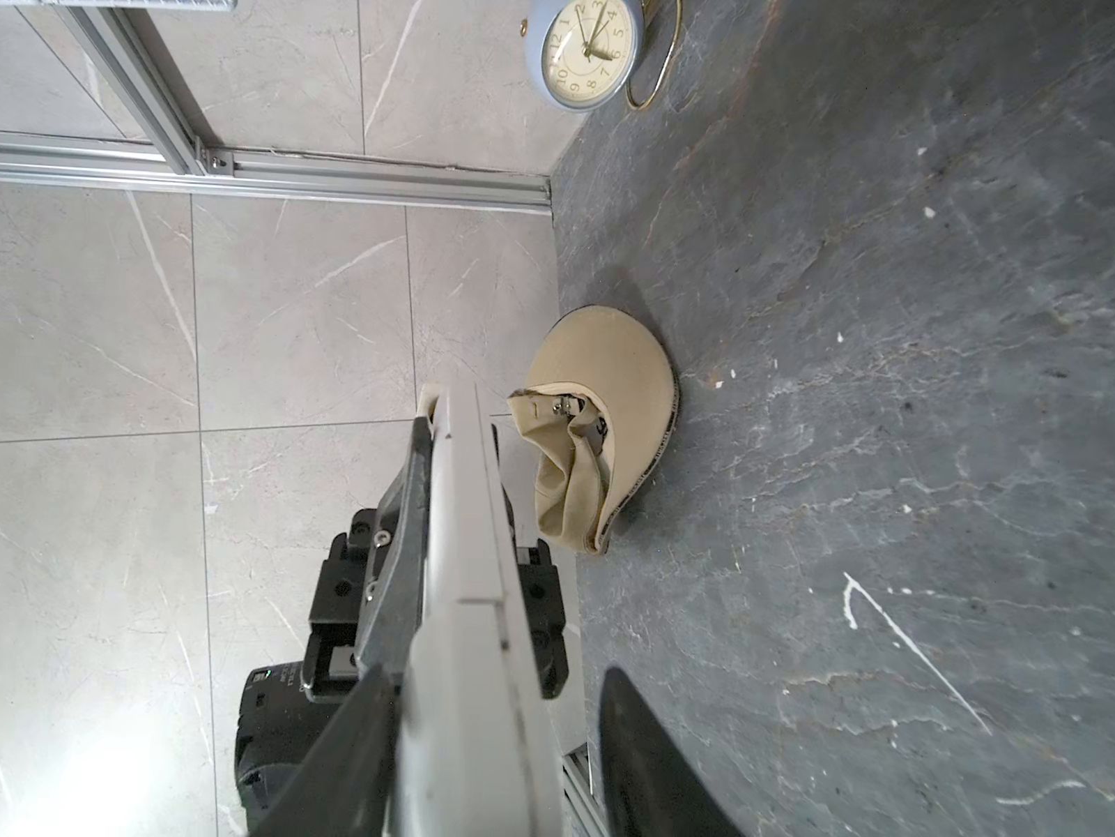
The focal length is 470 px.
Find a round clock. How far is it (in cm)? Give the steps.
Location: (585, 36)
Opposite edges: (526, 55), (637, 55)
Apparent span = 637 - 526 = 111 px
Actual span ≈ 8.3 cm
Depth = focal length · actual span / apparent span = 470 · 8.3 / 111 = 35.1 cm
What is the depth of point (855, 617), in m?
0.231
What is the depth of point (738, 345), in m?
0.296
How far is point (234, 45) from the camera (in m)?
0.408
